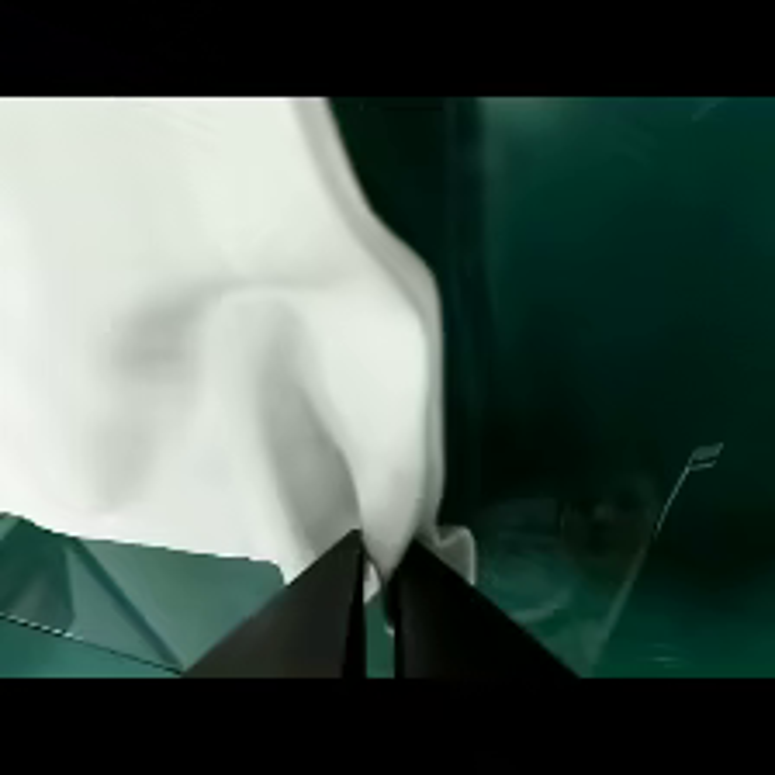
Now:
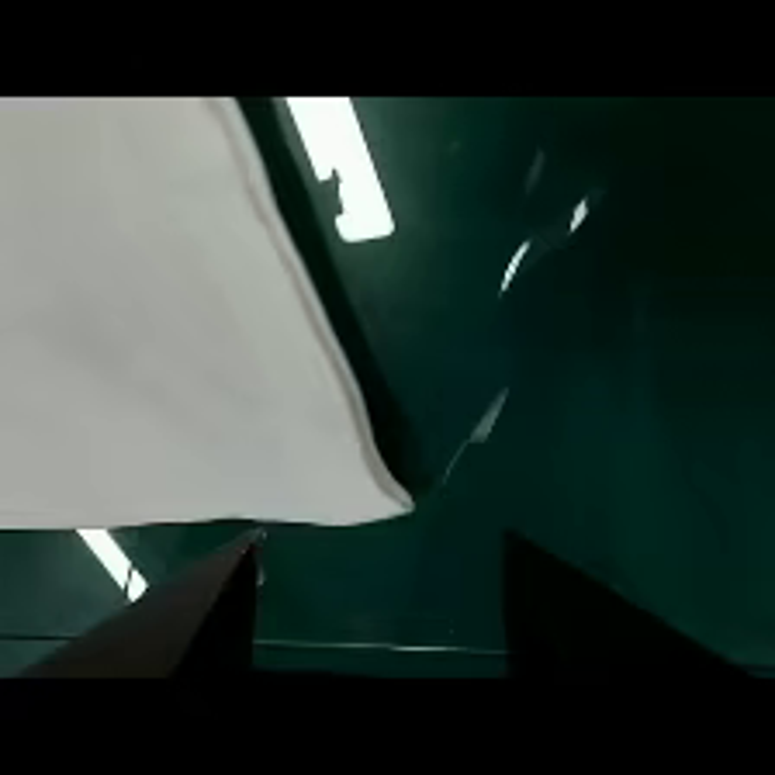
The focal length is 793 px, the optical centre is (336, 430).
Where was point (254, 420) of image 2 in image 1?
[410, 483]
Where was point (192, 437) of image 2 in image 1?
[325, 491]
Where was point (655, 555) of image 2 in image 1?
out of view
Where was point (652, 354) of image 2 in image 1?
out of view
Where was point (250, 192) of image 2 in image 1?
moved
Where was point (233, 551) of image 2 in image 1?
on the gripper
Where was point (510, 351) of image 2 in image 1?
out of view
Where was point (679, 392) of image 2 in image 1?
out of view
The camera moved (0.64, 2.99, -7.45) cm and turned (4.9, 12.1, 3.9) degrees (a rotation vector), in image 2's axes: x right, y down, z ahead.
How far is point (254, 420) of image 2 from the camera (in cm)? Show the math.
Same point in image 1: (410, 483)
Lens distortion: small
With the camera's turn undone = (410, 483) rotated by (-4.9, -12.1, -3.9) degrees = (248, 553)
Parallax in y = 553 - 420 = 133 px
Pixels from centre = 553 - 430 = 123 px
Depth = (focal length · move down - pixels from centre · move ahead) / parallax = (793 · 2.99 - 123 · (-7.45)) / 133 = (2371.07 - (-916.35)) / 133 = 3287.42 / 133 = 24.7 cm
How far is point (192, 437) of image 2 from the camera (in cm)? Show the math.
Same point in image 1: (325, 491)
Lens distortion: small
With the camera's turn undone = (325, 491) rotated by (-4.9, -12.1, -3.9) degrees = (160, 569)
Parallax in y = 569 - 437 = 132 px
Pixels from centre = 569 - 430 = 139 px
Depth = (focal length · move down - pixels from centre · move ahead) / parallax = (793 · 2.99 - 139 · (-7.45)) / 132 = (2371.07 - (-1035.55)) / 132 = 3406.62 / 132 = 25.8 cm
